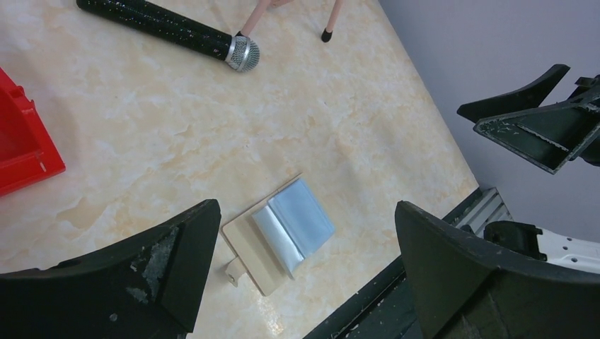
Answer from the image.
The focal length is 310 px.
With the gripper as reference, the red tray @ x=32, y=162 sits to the left.
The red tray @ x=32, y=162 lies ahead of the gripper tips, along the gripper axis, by 96 millimetres.
